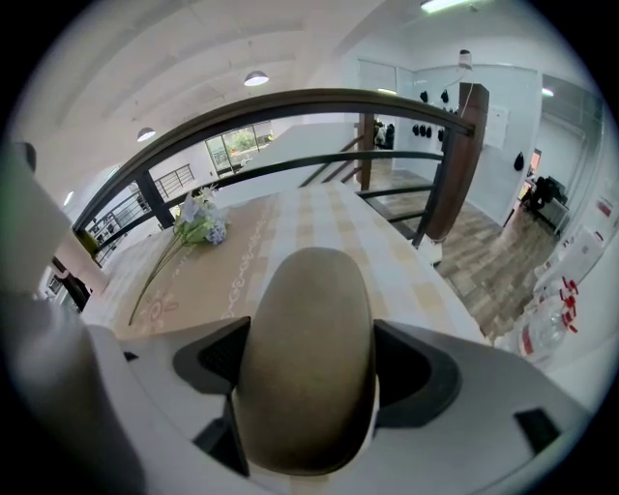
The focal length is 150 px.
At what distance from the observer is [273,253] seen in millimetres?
225

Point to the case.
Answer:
(305, 349)

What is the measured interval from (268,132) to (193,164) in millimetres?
3902

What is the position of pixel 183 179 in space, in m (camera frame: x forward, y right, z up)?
(4.912, -5.837, 3.154)

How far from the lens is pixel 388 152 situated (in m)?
0.501

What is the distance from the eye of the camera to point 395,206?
5.755 ft

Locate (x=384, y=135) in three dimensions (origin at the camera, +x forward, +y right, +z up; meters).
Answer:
(3.730, 2.318, 3.670)

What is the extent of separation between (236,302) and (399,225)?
4.967 feet

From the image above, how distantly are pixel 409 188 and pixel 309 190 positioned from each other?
1.887 ft

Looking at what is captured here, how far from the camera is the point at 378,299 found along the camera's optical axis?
0.148 m

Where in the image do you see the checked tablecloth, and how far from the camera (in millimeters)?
(319, 218), 274 millimeters

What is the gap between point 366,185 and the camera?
6.680 ft

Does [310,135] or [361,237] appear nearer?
[361,237]

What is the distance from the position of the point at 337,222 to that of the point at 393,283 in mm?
143

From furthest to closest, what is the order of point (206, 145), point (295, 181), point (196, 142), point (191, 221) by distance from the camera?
point (206, 145) → point (295, 181) → point (196, 142) → point (191, 221)

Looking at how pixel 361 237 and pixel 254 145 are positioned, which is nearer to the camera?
pixel 361 237

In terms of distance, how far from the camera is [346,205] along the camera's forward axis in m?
0.296

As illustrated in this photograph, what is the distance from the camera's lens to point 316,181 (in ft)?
6.421

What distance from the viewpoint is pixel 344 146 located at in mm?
1723
